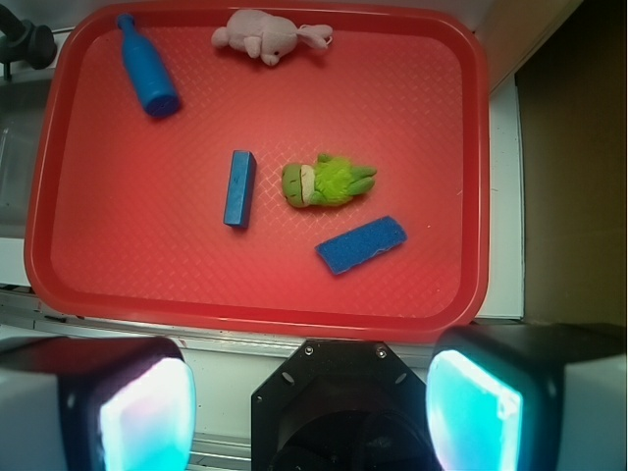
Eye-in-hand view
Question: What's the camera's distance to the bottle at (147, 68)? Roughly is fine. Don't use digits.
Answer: Two hundred seventy-nine millimetres

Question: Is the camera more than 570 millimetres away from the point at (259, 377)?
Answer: No

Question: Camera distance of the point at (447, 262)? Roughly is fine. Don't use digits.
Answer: Two hundred eighty-three millimetres

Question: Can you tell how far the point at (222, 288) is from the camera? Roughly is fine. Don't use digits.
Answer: Two hundred eighty-six millimetres

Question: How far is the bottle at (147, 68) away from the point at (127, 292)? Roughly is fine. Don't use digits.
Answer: Two hundred three millimetres

